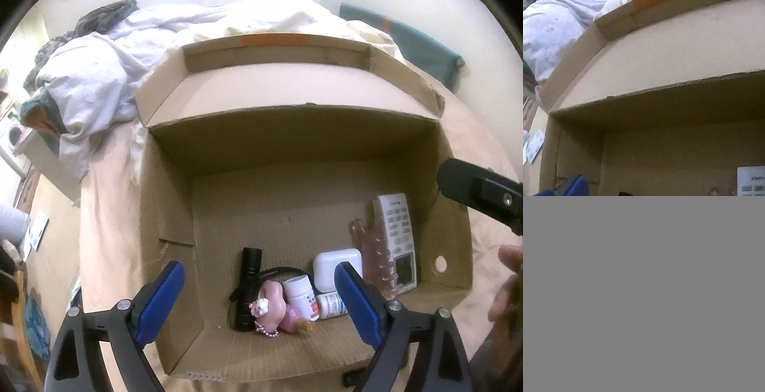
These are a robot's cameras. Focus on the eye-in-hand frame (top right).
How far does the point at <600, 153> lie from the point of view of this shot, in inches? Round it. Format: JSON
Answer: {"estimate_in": 13}
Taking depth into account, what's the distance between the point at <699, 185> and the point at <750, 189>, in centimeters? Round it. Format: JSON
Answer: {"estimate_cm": 6}
